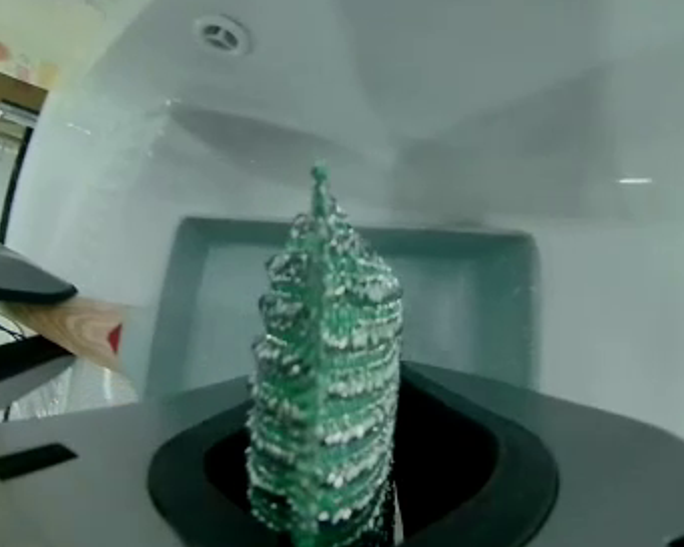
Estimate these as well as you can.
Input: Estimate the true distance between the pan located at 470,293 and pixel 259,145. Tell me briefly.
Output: 17.2 centimetres
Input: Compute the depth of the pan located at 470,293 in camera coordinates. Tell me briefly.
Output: 16.3 centimetres or so.
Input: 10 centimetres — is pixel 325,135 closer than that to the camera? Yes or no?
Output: No
